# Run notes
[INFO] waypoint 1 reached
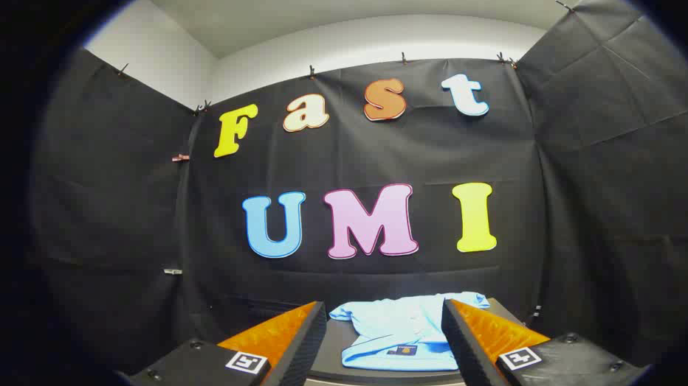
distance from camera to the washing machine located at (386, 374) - 24cm
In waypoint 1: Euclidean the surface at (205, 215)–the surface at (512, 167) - 147cm
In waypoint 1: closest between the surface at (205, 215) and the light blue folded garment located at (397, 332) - The light blue folded garment located at (397, 332)
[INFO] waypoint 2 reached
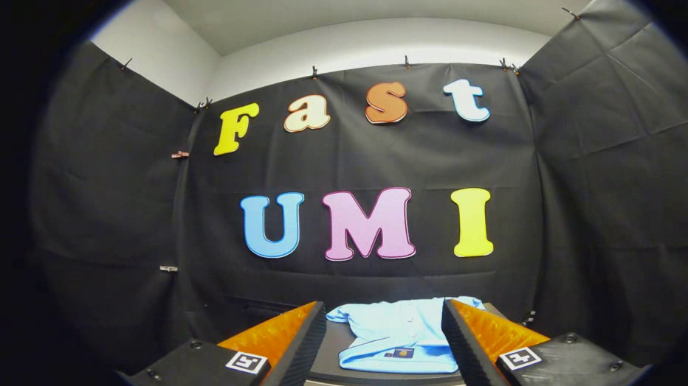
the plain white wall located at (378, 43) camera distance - 127cm
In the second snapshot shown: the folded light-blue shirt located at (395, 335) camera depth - 35cm
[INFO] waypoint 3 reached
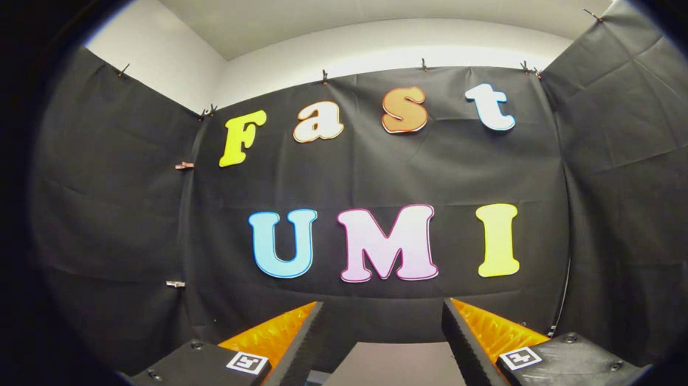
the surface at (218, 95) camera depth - 159cm
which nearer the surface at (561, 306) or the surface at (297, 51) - The surface at (561, 306)
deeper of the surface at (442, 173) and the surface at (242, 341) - The surface at (442, 173)
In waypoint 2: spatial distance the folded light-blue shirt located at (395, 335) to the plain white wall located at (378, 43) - 169cm
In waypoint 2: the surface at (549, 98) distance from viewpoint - 68cm
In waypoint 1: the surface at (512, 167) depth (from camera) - 81cm
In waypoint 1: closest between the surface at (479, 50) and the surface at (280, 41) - The surface at (479, 50)
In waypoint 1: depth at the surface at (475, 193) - 83cm
